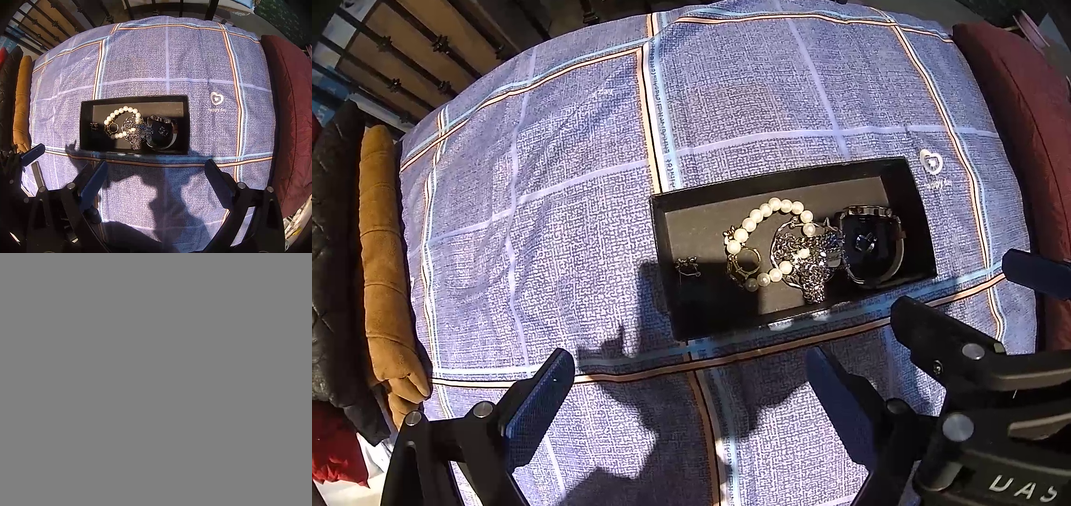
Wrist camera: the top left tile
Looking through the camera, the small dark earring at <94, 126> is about 23.8 cm away.
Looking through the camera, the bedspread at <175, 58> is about 22.9 cm away.
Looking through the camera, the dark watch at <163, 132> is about 22.4 cm away.
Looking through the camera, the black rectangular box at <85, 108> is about 21.4 cm away.
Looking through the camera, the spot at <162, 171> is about 22.6 cm away.
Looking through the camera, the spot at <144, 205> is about 21.6 cm away.
